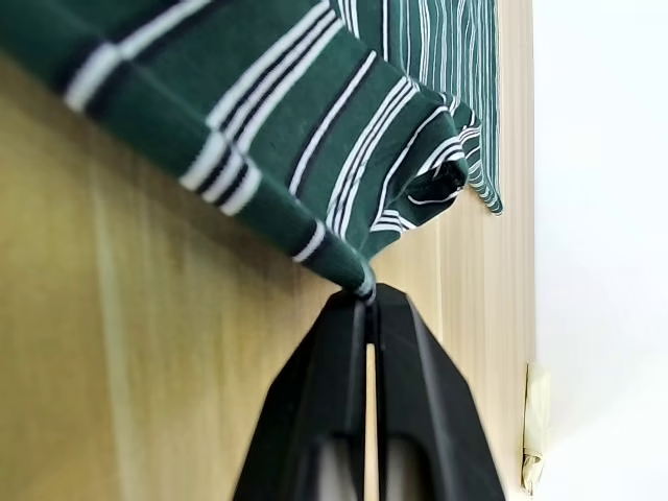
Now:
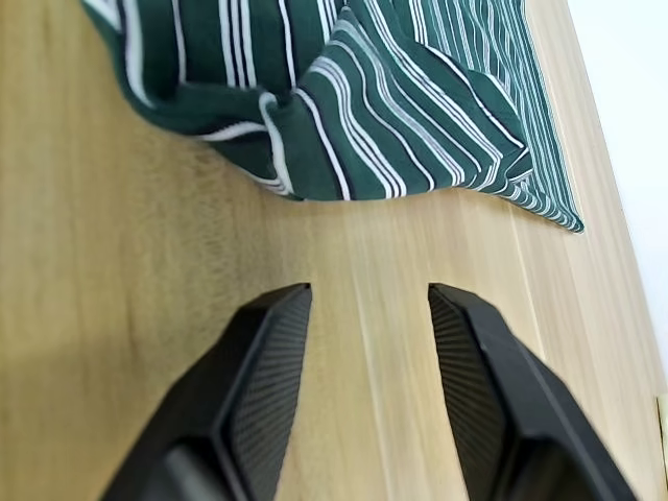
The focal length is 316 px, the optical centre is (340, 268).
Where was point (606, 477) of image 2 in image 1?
on the gripper
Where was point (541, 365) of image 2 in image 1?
on the gripper
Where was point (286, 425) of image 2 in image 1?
on the gripper
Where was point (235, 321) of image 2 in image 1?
on the gripper
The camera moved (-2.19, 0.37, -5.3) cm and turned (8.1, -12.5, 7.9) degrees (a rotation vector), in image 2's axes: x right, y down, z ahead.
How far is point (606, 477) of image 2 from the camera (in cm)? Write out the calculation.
Match in image 1: it moves with the camera, so can't triangulate
Depth: about 4.7 cm
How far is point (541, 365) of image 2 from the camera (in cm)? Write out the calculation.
Match in image 1: it moves with the camera, so can't triangulate
Depth: about 6.3 cm
